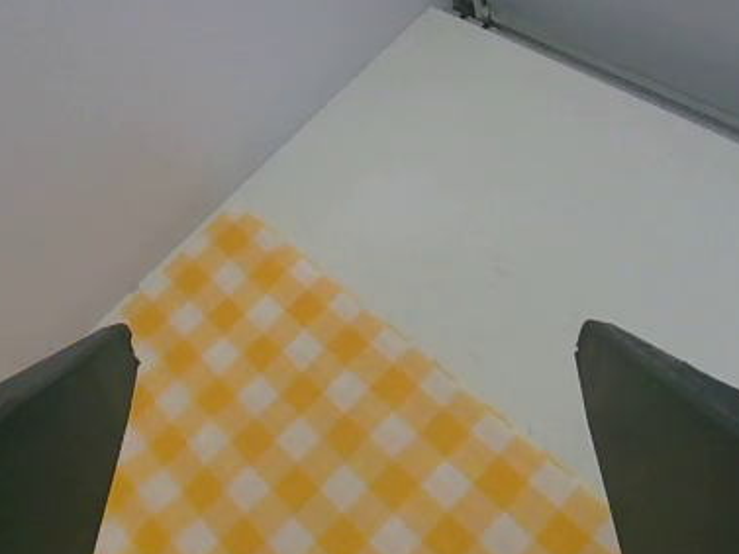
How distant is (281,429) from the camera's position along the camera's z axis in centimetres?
57.1

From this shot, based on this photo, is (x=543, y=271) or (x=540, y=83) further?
(x=540, y=83)

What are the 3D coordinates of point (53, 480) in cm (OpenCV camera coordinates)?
(-4.6, 3.0, 11.1)

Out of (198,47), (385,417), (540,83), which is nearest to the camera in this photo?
(385,417)

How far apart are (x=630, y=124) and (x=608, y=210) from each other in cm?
8.7

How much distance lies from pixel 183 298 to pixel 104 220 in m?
0.093

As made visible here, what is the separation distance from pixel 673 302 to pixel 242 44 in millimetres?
392

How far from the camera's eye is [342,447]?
0.552 metres

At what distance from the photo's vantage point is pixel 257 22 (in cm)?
62.6

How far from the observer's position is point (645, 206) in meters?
0.586

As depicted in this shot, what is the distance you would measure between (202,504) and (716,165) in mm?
463

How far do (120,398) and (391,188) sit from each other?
532mm

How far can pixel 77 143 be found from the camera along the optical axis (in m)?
0.568

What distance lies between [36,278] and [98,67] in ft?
0.590

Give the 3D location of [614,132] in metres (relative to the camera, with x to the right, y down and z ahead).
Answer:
(0.201, -0.119, 0.627)

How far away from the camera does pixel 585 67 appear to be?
70.4 cm

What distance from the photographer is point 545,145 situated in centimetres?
63.9

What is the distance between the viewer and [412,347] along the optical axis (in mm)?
576

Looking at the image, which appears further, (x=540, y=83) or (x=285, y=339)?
(x=540, y=83)

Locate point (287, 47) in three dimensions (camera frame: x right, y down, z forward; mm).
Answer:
(-72, -201, 663)

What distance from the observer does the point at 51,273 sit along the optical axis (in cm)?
61.7

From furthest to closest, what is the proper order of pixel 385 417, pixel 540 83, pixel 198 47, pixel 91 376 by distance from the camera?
pixel 540 83
pixel 198 47
pixel 385 417
pixel 91 376

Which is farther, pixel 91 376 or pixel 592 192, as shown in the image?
pixel 592 192
